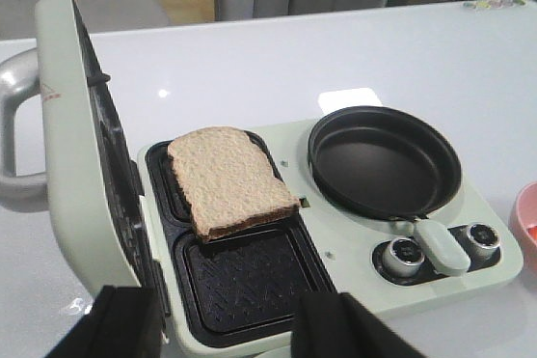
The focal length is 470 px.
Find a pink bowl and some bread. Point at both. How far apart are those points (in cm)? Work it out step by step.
Pink bowl: at (523, 219), depth: about 52.7 cm
Bread: at (233, 193), depth: about 46.8 cm
Difference in the image plane: about 32.1 cm
Depth difference = 52.7 - 46.8 = 5.9 cm
Total distance = sqrt(difference in the image plane^2 + depth difference^2) = sqrt(32.1^2 + 5.9^2) = 32.6 cm
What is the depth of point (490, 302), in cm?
50.1
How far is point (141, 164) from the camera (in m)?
0.507
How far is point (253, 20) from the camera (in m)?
0.823
